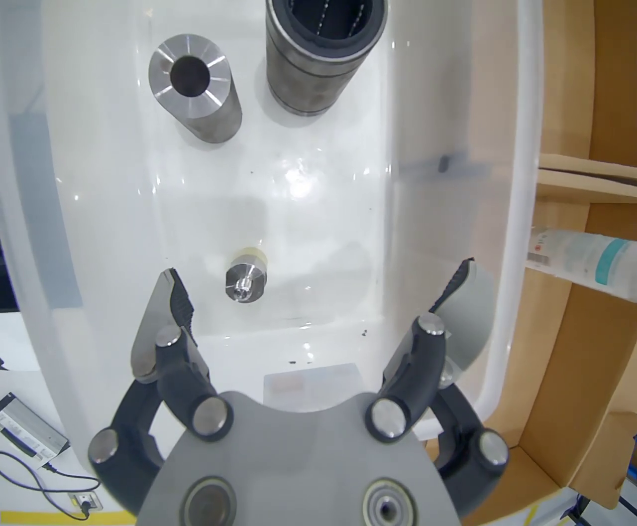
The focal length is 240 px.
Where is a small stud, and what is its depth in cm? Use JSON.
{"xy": [244, 282], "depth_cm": 13.4}
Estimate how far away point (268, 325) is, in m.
0.195
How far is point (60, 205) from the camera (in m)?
0.152
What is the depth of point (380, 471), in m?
0.048
